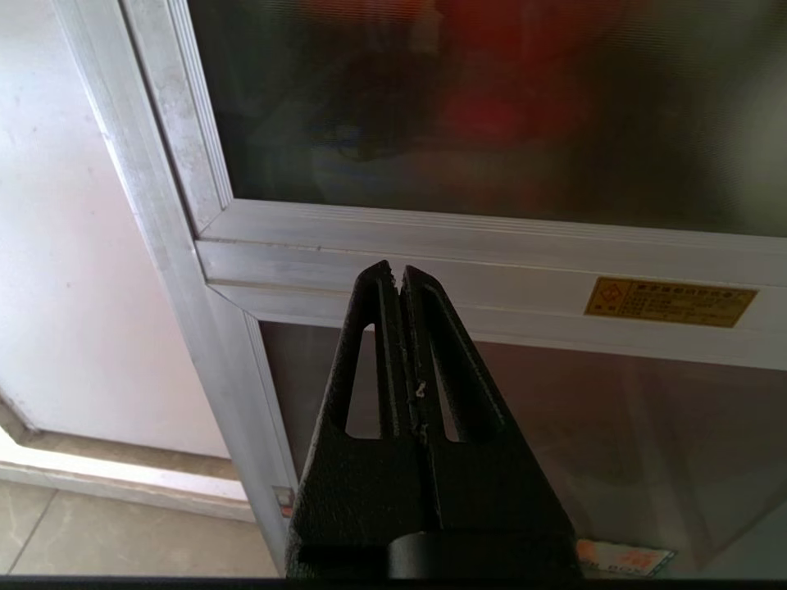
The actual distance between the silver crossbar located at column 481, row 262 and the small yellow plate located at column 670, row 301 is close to 12 cm.
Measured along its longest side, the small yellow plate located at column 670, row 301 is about 9 cm.
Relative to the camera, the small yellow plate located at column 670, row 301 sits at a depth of 33 cm.
